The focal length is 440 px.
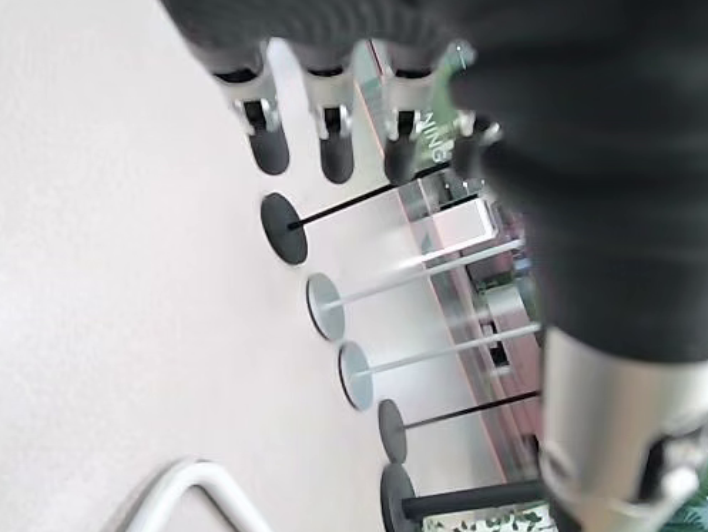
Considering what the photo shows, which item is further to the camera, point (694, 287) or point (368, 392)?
point (368, 392)

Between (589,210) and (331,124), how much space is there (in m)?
0.142

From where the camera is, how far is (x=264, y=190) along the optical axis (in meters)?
1.470

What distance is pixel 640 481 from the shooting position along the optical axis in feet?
0.312

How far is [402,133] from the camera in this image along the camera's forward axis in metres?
0.190

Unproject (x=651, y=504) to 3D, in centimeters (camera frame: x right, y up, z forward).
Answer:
(7.0, -5.6, 9.8)

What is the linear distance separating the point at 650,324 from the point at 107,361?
2.539ft

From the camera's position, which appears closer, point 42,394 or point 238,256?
point 42,394

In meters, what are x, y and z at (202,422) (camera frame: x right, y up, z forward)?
(-0.277, -0.290, 0.826)

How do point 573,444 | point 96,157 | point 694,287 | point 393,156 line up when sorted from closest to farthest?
point 694,287, point 573,444, point 393,156, point 96,157

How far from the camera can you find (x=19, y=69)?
780mm

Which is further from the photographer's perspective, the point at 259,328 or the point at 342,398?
the point at 342,398

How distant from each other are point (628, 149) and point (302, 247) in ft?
4.980

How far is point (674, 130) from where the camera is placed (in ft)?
0.202

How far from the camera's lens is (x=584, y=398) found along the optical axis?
3.63 inches

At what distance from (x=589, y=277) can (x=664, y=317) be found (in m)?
0.014

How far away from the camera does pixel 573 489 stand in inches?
4.16

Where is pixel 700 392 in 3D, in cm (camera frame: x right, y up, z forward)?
(6.7, -2.5, 8.1)

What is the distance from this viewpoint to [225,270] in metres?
1.094

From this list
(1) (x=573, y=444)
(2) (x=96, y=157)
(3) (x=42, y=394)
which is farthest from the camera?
(2) (x=96, y=157)

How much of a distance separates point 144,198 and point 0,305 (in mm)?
375

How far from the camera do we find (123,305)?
0.775 meters

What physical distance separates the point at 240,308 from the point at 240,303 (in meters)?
0.016
